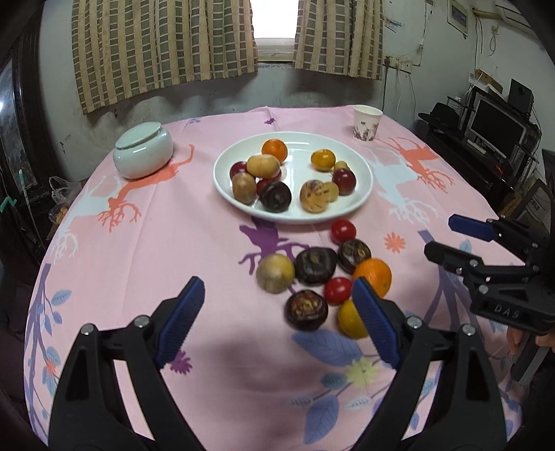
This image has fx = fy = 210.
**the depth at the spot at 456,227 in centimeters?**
16.2 cm

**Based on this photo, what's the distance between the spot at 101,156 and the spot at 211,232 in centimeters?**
119.0 cm

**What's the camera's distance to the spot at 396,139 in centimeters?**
48.5 cm

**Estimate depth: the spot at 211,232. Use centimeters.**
26.9 cm

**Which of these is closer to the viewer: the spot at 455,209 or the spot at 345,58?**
the spot at 455,209

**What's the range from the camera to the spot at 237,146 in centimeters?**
38.0 cm

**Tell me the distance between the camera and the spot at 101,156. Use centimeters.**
88.7 cm

